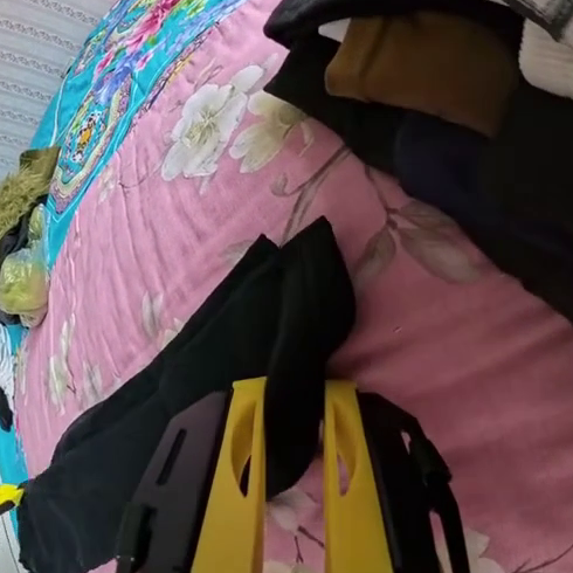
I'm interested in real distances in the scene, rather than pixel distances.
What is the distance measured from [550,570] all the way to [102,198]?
0.571 metres

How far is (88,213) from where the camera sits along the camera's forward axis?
0.448m

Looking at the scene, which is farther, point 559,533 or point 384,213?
point 384,213

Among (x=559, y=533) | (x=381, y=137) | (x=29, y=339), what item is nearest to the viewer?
(x=559, y=533)

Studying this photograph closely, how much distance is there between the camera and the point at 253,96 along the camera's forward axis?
0.256 m

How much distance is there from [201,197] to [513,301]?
23.5 cm

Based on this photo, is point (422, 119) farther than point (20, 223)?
No

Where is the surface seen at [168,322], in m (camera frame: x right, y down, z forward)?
(-0.103, 0.028, 0.277)

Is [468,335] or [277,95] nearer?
[468,335]

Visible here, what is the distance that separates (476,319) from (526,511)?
94mm

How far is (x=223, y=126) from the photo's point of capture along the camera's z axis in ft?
0.890

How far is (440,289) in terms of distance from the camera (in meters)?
0.155

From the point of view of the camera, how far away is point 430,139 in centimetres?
13.3

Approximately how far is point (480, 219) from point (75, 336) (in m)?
0.480

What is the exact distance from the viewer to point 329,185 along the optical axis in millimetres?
200

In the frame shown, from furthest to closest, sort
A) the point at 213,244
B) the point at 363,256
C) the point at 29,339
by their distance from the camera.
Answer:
1. the point at 29,339
2. the point at 213,244
3. the point at 363,256

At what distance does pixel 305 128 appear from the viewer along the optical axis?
21.8 centimetres

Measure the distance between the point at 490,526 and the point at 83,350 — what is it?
46.7 centimetres

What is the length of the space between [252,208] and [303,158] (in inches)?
1.95

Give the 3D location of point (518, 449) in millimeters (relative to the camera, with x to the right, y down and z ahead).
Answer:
(107, 66, 114)

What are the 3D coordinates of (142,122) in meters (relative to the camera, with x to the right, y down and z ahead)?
(-0.188, -0.232, 0.406)

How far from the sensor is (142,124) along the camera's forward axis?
402mm

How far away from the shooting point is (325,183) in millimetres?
202
